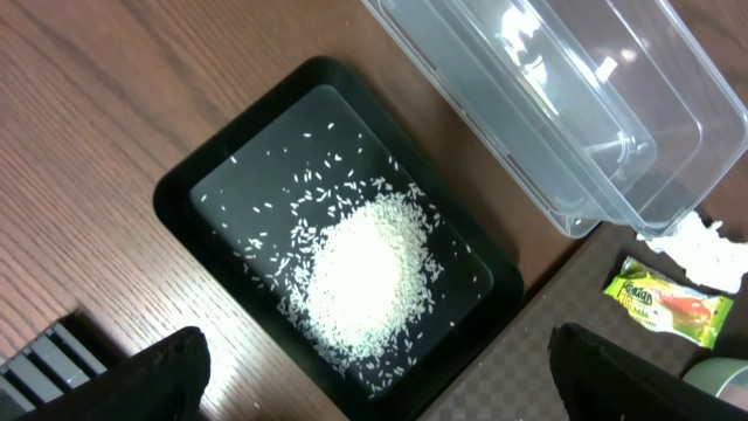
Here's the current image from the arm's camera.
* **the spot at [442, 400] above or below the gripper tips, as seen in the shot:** below
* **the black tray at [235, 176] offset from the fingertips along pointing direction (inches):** 9.3
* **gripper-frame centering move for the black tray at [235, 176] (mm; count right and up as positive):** (-122, -44)
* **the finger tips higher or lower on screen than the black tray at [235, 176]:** lower
